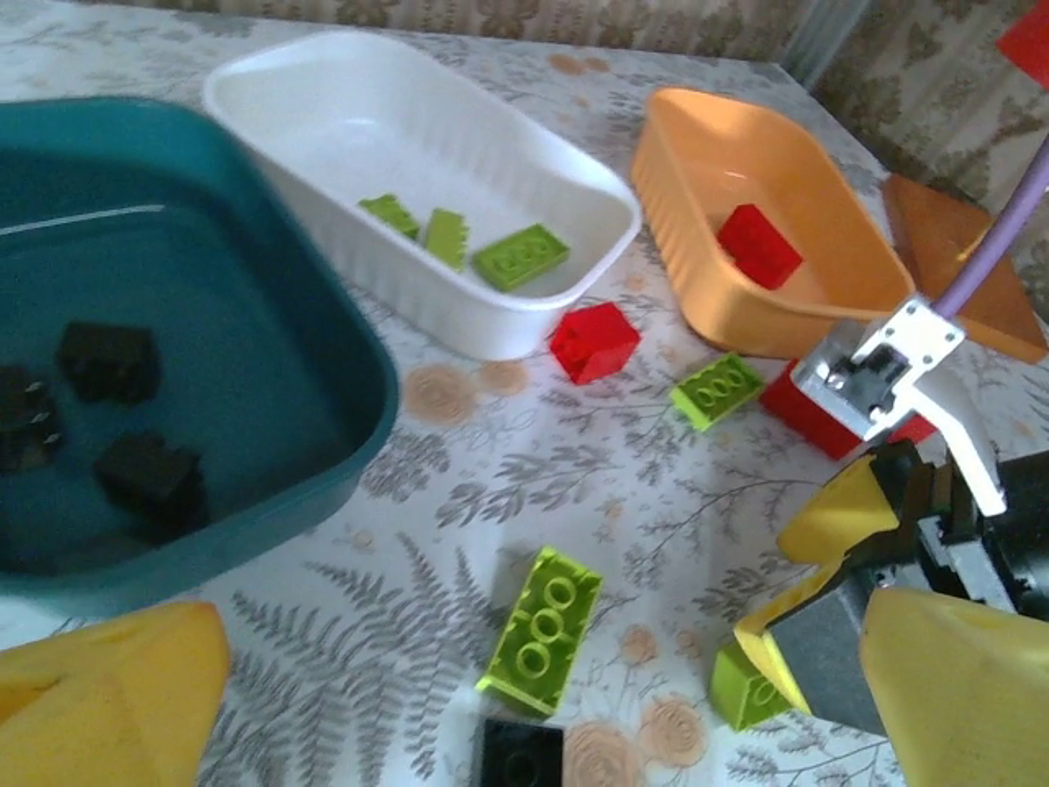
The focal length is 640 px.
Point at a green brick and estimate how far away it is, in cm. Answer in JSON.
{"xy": [544, 632], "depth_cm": 27.2}
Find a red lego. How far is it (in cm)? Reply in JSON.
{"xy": [595, 340], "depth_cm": 36.5}
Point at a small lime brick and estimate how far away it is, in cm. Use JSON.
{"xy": [518, 258], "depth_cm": 41.2}
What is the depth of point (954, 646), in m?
0.07
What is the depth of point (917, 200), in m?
0.64
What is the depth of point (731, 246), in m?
0.50
